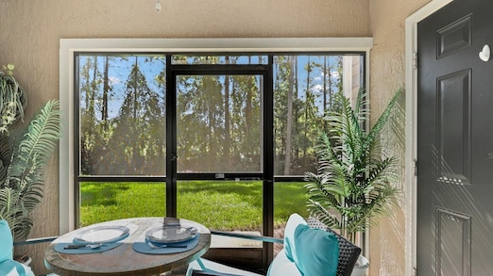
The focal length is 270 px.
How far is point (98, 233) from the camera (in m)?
1.57
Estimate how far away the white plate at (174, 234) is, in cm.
156.1
